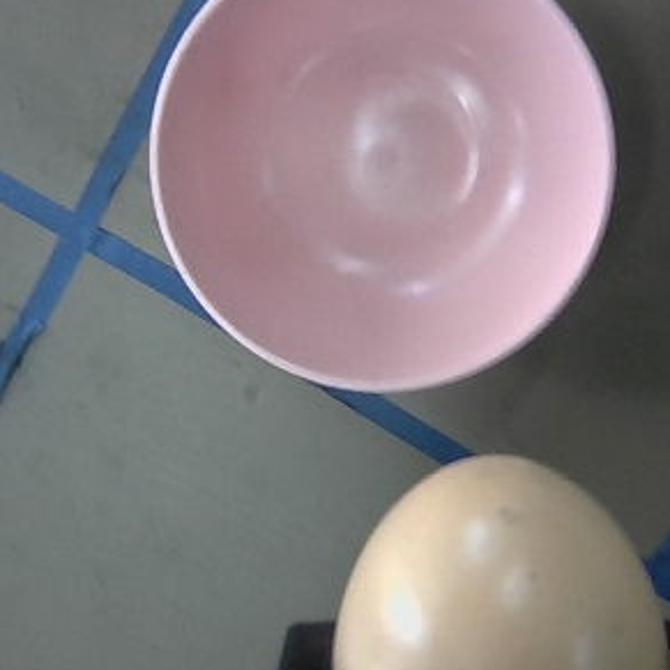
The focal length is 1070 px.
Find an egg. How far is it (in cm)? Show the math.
Pixel: (503, 655)
Opposite edges: (335, 653), (666, 653)
Size in the image = 666 − 335 = 331 px
True size ≈ 4.4 cm
Depth = focal length × true size ÷ size in the image = 1070 × 4.4 ÷ 331 = 14.2 cm
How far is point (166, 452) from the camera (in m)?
0.384
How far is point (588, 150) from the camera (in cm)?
32.1
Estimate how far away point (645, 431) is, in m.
0.364
